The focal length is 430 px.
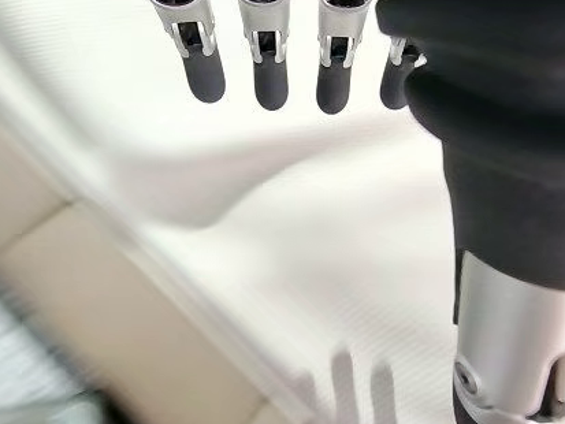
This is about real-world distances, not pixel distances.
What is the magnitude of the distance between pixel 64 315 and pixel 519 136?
36.0 centimetres

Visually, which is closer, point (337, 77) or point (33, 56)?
point (337, 77)

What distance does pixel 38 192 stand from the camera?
1.163 feet

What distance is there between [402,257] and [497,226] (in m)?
0.182

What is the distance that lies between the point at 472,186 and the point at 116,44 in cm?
26.0

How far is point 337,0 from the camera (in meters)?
0.125

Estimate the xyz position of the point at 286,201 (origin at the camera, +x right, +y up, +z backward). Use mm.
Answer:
(3, 6, -263)

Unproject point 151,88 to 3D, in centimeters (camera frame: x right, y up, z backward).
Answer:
(-8.0, 7.6, -26.3)

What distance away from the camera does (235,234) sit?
0.948 ft

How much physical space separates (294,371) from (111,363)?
0.140 meters

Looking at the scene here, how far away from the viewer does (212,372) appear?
330 mm

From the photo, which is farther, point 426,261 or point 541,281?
point 426,261

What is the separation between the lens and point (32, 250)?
0.349m

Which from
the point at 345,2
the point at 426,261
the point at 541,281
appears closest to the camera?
the point at 541,281

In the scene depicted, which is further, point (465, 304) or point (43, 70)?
point (43, 70)

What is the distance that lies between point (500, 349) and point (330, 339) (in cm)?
20.5

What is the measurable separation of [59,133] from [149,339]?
177 millimetres

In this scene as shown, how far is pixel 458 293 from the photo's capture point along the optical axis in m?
0.078

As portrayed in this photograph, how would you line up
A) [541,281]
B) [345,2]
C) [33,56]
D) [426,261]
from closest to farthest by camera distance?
[541,281] < [345,2] < [426,261] < [33,56]

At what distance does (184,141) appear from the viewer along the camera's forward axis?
265 millimetres

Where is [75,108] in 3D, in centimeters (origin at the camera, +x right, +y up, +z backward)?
(-14.8, 7.4, -31.1)

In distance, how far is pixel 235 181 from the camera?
0.888ft

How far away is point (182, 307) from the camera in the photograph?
336mm
